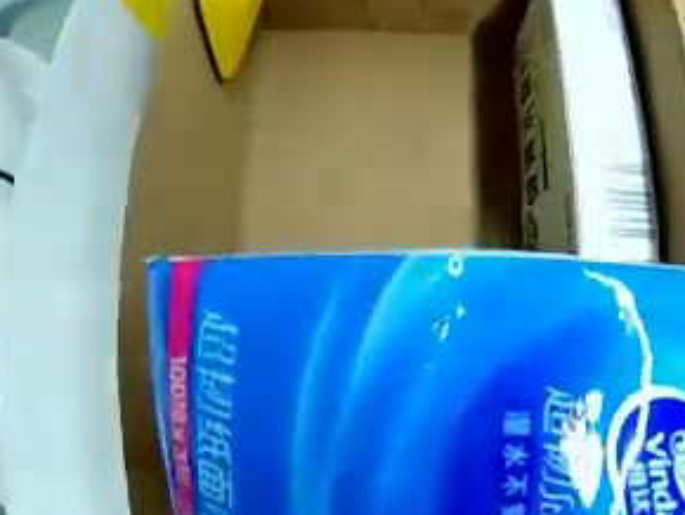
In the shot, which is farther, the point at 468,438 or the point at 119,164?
the point at 119,164

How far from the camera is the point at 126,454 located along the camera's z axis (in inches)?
4.36

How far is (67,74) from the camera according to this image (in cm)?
23.9

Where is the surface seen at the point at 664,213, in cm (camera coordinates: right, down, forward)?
(9.7, -1.6, 12.8)

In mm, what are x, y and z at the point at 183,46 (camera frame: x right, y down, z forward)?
(-53, -68, 145)

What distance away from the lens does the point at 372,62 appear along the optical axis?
0.723 ft

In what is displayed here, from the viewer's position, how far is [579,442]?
0.048 m

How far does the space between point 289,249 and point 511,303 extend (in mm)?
160

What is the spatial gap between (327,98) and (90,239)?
0.129 meters

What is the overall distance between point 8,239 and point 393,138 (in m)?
0.206

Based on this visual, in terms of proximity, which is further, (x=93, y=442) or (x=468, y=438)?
(x=93, y=442)

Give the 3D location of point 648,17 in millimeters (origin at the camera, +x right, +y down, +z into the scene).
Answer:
(98, -87, 133)

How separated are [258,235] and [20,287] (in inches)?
5.32

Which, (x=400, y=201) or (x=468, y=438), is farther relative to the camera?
(x=400, y=201)

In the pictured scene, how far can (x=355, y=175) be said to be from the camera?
21.1 centimetres

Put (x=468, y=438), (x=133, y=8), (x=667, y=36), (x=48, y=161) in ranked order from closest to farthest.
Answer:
(x=468, y=438) → (x=667, y=36) → (x=133, y=8) → (x=48, y=161)

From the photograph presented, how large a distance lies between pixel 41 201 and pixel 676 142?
0.908 ft

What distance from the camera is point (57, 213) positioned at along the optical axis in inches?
8.81

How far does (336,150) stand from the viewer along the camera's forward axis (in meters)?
0.214

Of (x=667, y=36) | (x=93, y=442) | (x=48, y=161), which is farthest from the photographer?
(x=48, y=161)

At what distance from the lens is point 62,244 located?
0.724 feet

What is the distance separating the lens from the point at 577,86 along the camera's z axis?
5.61 inches
